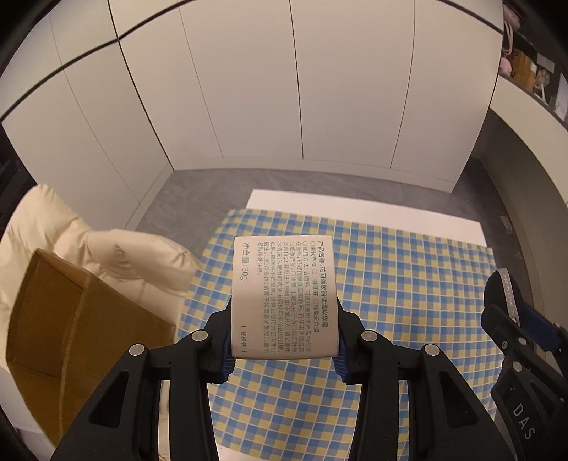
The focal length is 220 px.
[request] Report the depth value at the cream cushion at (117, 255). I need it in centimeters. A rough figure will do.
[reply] Approx. 35 centimeters
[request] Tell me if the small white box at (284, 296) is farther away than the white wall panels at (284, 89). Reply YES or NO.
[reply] NO
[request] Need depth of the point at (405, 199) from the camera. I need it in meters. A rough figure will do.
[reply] Approx. 1.01 meters
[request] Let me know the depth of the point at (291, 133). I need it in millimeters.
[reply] Approx. 987 millimeters
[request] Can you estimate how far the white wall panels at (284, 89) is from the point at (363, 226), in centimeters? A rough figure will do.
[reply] Approx. 77 centimeters
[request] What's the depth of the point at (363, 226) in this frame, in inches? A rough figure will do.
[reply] Approx. 15 inches
